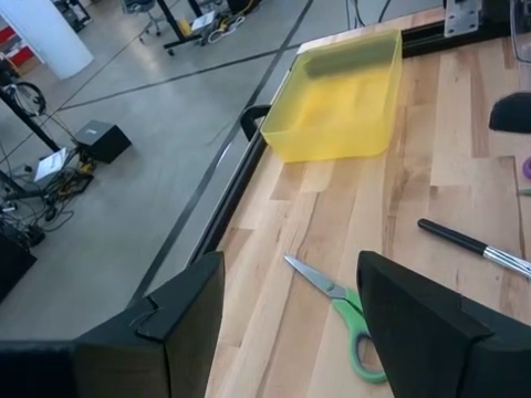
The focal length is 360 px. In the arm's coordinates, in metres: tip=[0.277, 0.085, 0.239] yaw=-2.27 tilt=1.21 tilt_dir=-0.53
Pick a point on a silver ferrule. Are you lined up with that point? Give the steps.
Silver ferrule: pixel (513, 263)
Where the gripper would land, going straight down: below the picture
Offset right in the picture ≈ 0.129 m
Offset up in the picture ≈ 0.132 m
Picture right, in the arm's axes = (cos(yaw), sin(yaw)) = (cos(-2.27), sin(-2.27)) = (-0.644, -0.765)
Picture up, in the arm's axes = (-sin(yaw), cos(yaw)) = (0.765, -0.644)
Move = offset right × picture right + offset up × picture up = 0.129 × (-0.644, -0.765) + 0.132 × (0.765, -0.644) = (0.018, -0.184) m
Target = tip + move = (0.277, 0.085) + (0.018, -0.184) = (0.295, -0.099) m
Distance to move = √(0.018² + (-0.184)²) = 0.185 m
Lined up (within 0.02 m)? 0.185 ≥ 0.02, so no
